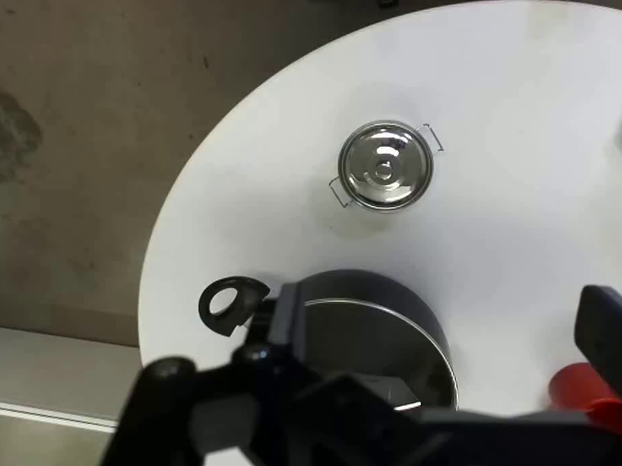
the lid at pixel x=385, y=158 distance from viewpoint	54 centimetres
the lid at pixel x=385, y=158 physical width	10 centimetres
